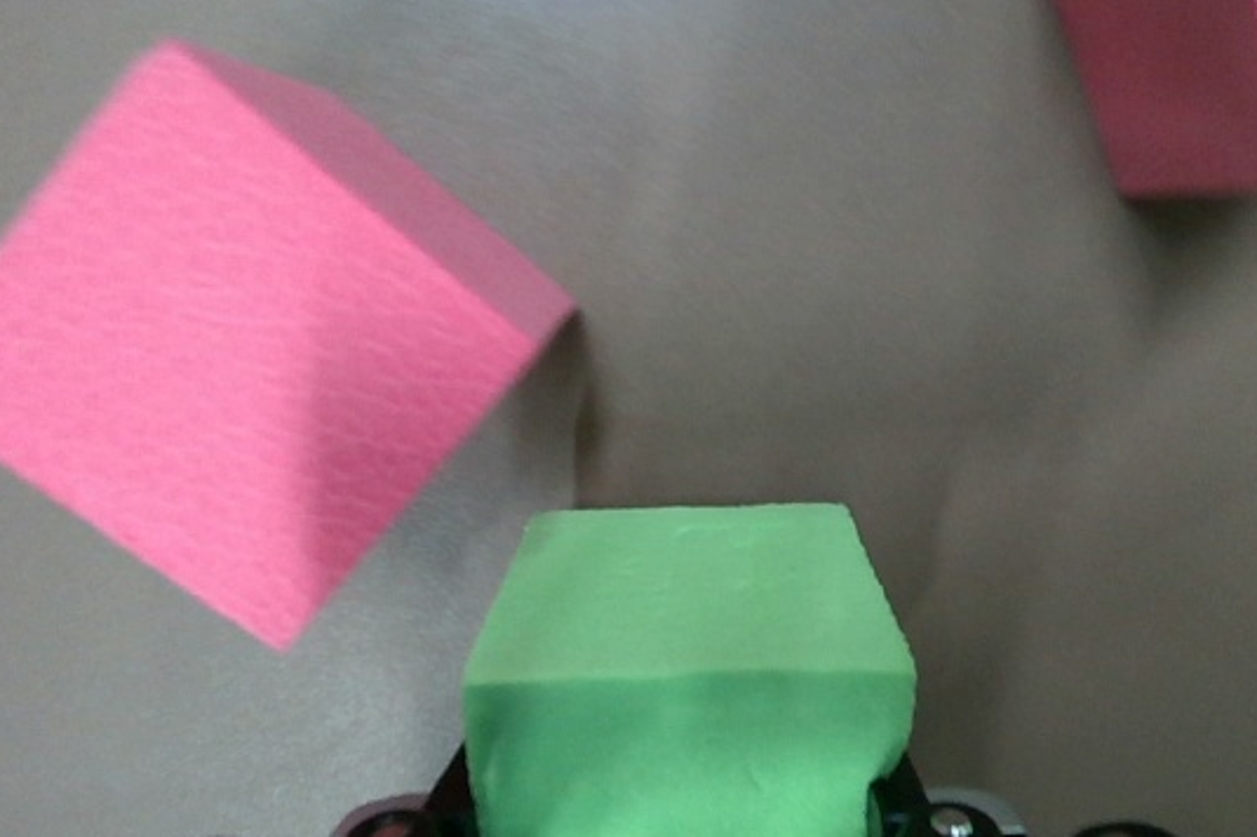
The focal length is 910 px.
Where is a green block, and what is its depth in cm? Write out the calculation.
Pixel: (691, 673)
Edge pixels: (468, 733), (908, 733)
Apparent size = 908 - 468 = 440 px
Real size ≈ 5.5 cm
Distance = focal length * real size / apparent size = 910 * 5.5 / 440 = 11.4 cm
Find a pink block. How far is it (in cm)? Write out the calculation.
Pixel: (254, 325)
Edge pixels: (45, 182), (423, 481)
Apparent size = sqrt((423 - 45)^2 + (481 - 182)^2) = 482 px
Real size ≈ 5.3 cm
Distance = focal length * real size / apparent size = 910 * 5.3 / 482 = 10.0 cm
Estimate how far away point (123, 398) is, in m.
0.106
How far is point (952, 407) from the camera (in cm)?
19.2
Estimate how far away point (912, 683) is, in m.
0.115
